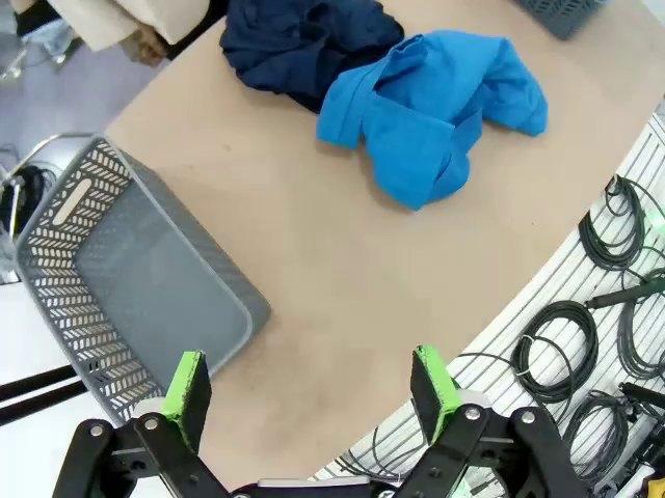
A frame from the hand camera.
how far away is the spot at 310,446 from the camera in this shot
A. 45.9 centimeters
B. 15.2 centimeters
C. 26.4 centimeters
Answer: A
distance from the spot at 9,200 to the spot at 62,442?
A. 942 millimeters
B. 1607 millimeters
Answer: B
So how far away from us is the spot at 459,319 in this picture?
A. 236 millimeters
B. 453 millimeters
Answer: B
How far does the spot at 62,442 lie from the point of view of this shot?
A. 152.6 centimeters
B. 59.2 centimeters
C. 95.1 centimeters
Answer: B
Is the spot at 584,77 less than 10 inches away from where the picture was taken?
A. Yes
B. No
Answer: B
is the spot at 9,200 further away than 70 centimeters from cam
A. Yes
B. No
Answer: A
